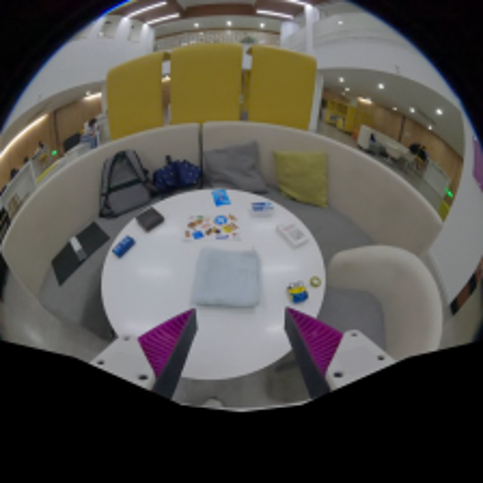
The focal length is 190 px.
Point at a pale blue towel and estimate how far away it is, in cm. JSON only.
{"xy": [223, 277], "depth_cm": 56.5}
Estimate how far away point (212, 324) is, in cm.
47.3
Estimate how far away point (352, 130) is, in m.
6.172
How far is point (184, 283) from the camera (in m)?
0.557
